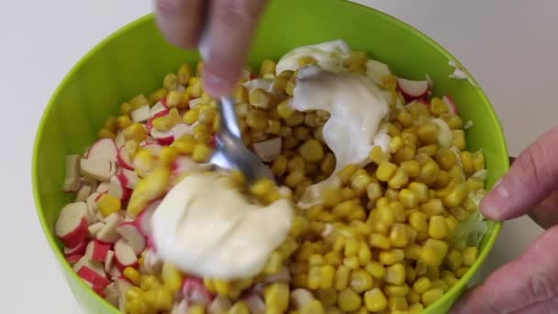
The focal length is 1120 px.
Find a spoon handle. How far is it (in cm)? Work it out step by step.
Location: (228, 117)
Endpoints: (223, 96), (236, 137)
Span in pixels = sqrt((236 - 223)^2 + (137 - 96)^2) = 43 px
True span: about 2.2 cm
Distance = focal length * true span / span in pixels = 1120 * 2.2 / 43 = 57.3 cm
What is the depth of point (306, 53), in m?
0.644
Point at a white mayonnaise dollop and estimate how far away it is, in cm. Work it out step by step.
Location: (345, 117)
Endpoints: (338, 183), (340, 74)
Span in pixels = sqrt((340 - 338)^2 + (183 - 74)^2) = 109 px
True span: about 5.8 cm
Distance = focal length * true span / span in pixels = 1120 * 5.8 / 109 = 59.6 cm
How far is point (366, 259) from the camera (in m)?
0.558
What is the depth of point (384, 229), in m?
0.568
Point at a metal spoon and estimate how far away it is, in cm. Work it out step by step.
Location: (235, 146)
Endpoints: (217, 101), (252, 181)
Span in pixels = sqrt((252 - 217)^2 + (181 - 101)^2) = 87 px
True span: about 4.6 cm
Distance = focal length * true span / span in pixels = 1120 * 4.6 / 87 = 59.2 cm
